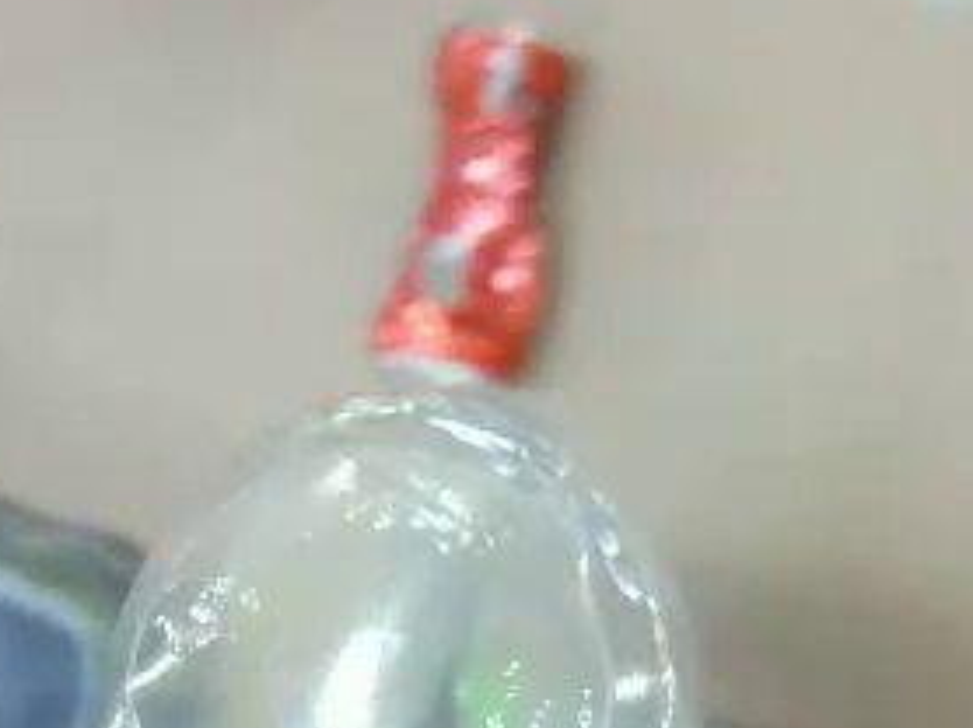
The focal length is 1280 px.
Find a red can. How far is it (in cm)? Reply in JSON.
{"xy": [470, 295], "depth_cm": 42.4}
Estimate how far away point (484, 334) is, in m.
0.42
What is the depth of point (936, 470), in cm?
41.2
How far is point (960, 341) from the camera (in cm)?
41.0
